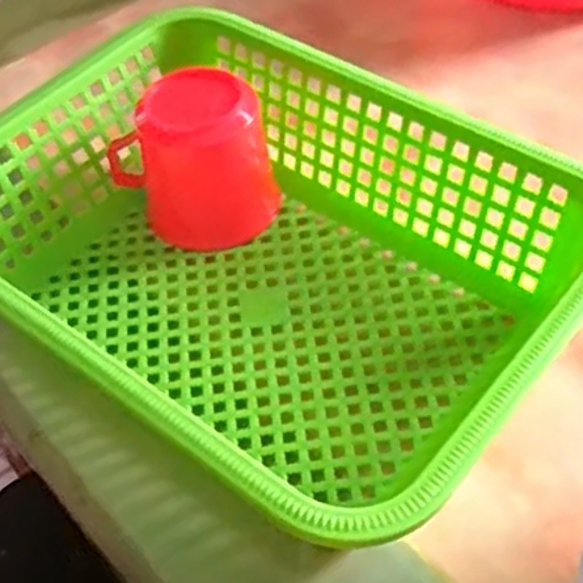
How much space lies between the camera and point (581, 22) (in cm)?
62.0

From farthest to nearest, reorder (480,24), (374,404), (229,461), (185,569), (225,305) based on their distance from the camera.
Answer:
(480,24), (225,305), (374,404), (185,569), (229,461)

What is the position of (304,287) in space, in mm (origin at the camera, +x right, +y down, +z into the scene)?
(7, -2, 470)

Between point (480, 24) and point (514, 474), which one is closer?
point (514, 474)

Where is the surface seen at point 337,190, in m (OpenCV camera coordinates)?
(0.026, -0.058, 0.503)

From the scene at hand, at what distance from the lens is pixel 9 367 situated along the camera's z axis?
45.8 centimetres

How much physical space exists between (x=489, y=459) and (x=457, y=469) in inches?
3.70

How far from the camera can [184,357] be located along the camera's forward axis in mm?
447

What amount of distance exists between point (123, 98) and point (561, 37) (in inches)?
12.15

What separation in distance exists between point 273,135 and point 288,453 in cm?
19.7

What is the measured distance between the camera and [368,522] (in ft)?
0.989

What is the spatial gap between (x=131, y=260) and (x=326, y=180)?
0.394 ft

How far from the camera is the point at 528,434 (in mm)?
410

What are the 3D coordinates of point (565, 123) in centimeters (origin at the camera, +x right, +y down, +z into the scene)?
(16.9, -10.4, 54.4)

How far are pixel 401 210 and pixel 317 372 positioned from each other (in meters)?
0.107

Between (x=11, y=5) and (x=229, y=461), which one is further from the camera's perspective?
(x=11, y=5)

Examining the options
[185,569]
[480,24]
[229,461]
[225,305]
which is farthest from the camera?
[480,24]

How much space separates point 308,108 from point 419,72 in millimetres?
145

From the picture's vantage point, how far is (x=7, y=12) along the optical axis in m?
0.677

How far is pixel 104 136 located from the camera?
50.4cm

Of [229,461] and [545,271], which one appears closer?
[229,461]

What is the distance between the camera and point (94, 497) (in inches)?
15.96

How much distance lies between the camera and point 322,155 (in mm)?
498
